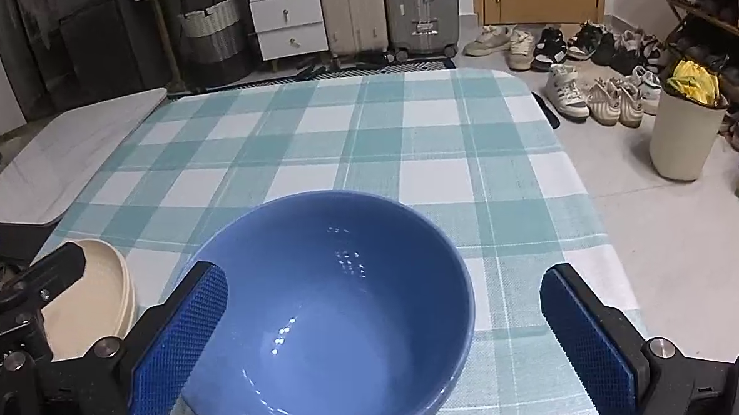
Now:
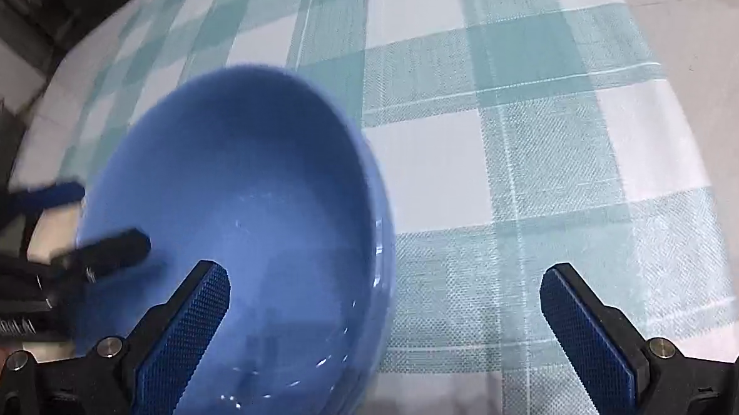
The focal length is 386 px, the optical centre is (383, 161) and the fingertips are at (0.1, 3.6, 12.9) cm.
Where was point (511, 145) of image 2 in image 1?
[504, 281]
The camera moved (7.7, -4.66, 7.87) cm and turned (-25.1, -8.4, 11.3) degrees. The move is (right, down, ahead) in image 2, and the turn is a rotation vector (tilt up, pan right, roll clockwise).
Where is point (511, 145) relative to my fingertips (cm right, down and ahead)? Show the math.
In image 1: (504, 281)
Lens distortion: too large to triangulate
Depth by eye ≈ 21.1 cm
Right of the camera ≈ 7.3 cm
Down from the camera ≈ -0.9 cm
Offset = (right, down, depth) - fingertips = (7.3, -0.9, 21.1) - (0.1, 3.6, 12.9) = (7.2, -4.5, 8.2) cm
Between the fingers? no
